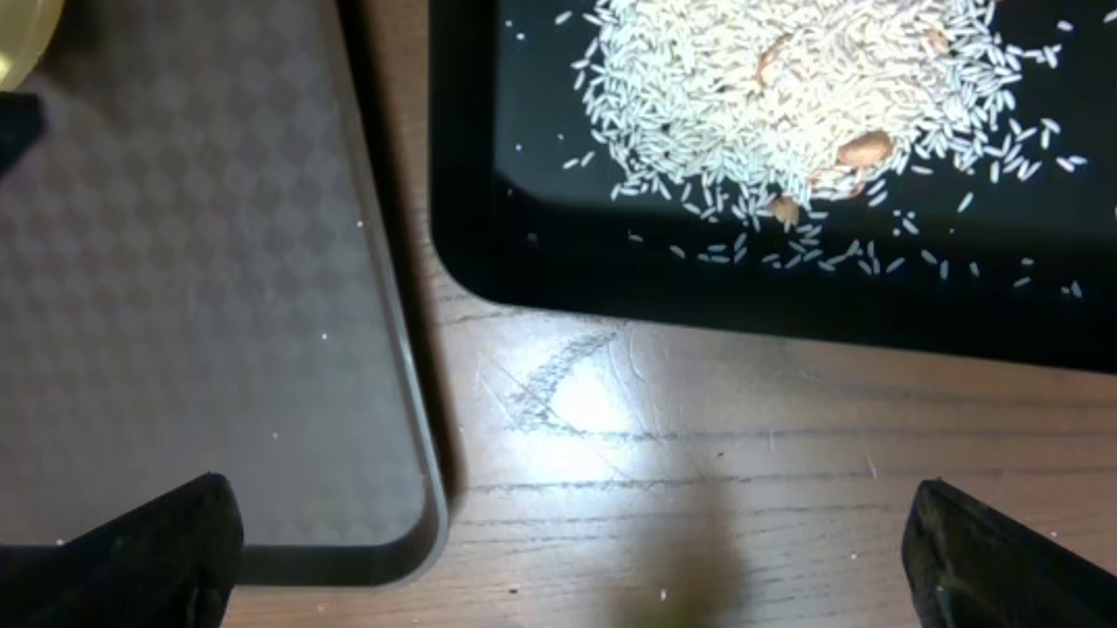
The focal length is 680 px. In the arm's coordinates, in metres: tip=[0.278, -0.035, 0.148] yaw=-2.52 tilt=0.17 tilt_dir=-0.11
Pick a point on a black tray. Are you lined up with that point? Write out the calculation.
Black tray: at (531, 229)
Spot straight below the gripper: (623, 251)
Error right in the picture ~ -0.033 m
Error up in the picture ~ 0.007 m
Picture right, in the arm's axes = (cos(yaw), sin(yaw)) = (cos(-2.52), sin(-2.52)) = (-0.813, -0.582)
Picture up, in the arm's axes = (-sin(yaw), cos(yaw)) = (0.582, -0.813)
Move = error right * picture right + error up * picture up = -0.033 * (-0.813, -0.582) + 0.007 * (0.582, -0.813) = (0.031, 0.014) m
Goal = tip + move = (0.278, -0.035) + (0.031, 0.014) = (0.309, -0.021) m
Distance to move = sqrt(0.031**2 + 0.014**2) = 0.034 m
Lined up (within 0.02 m)? 0.034 >= 0.02, so no
